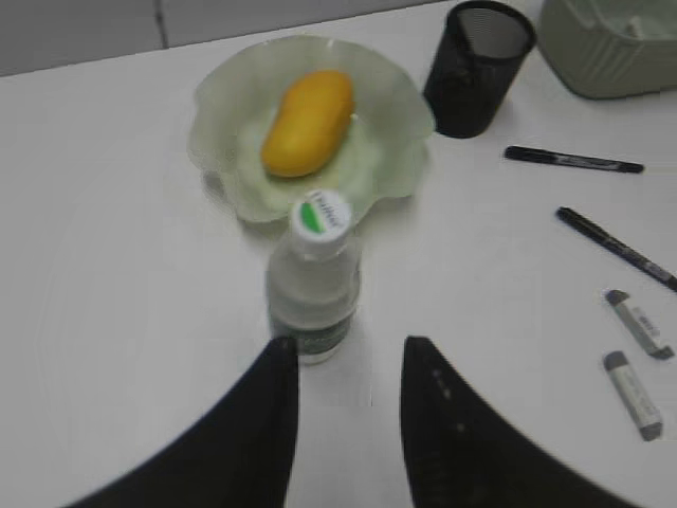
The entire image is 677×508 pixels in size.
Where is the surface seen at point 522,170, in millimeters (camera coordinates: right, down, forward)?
(177, -63, 506)

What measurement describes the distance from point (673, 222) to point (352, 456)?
36.5 cm

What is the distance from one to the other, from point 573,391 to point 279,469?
365mm

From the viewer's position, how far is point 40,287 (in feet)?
1.334

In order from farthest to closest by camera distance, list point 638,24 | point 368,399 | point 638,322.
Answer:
1. point 638,24
2. point 638,322
3. point 368,399

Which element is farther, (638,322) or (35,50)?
(35,50)

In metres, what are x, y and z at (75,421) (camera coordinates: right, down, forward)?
(-0.180, 0.127, 0.359)

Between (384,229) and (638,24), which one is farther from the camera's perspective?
(638,24)

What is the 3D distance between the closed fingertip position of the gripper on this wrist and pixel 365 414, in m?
0.274

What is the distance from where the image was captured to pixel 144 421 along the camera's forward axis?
0.362 meters

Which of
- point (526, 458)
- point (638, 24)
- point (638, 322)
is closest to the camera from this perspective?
point (526, 458)

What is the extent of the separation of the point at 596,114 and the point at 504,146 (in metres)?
0.118

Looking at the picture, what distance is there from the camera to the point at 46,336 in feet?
1.270

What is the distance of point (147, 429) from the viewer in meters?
0.360

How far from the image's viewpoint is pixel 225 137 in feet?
1.531

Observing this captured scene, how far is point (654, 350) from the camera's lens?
41.7 centimetres

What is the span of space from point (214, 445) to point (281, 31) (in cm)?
57.6

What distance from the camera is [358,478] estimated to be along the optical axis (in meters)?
0.355

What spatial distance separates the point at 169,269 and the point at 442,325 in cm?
22.5

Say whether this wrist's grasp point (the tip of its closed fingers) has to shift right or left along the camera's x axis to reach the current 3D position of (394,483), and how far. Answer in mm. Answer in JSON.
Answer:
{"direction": "right", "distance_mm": 35}

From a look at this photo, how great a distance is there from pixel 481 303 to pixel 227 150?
254 mm

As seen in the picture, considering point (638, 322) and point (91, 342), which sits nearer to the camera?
point (91, 342)

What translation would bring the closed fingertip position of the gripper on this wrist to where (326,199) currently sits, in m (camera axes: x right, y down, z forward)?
(-0.009, -0.054, 0.149)

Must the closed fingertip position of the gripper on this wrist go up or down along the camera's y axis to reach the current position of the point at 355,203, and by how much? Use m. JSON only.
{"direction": "up", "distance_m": 0.063}

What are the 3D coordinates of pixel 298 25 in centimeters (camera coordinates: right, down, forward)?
(-4.5, -23.9, 59.6)

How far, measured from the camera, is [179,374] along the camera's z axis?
0.380 meters

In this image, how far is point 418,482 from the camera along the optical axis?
0.101 meters
